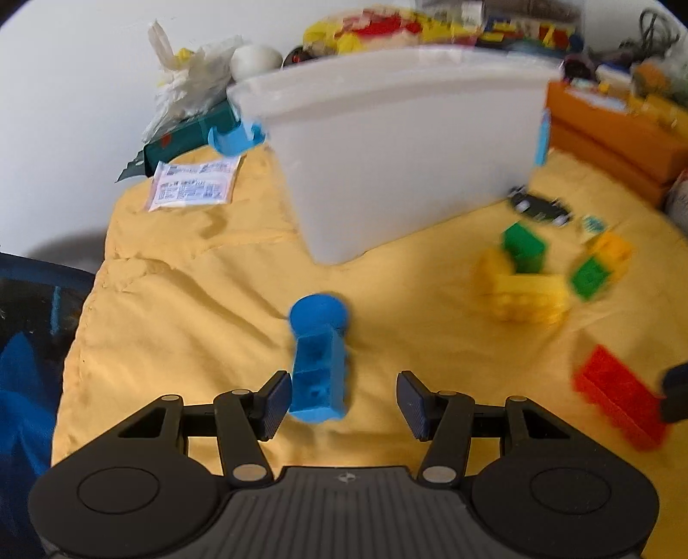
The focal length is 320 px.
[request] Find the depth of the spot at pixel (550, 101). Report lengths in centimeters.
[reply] 30.7 centimetres.
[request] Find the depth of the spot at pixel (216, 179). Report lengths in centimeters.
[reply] 35.0 centimetres.
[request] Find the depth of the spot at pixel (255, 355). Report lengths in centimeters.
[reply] 19.5 centimetres.
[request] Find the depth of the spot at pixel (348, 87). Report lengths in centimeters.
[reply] 14.1 centimetres.
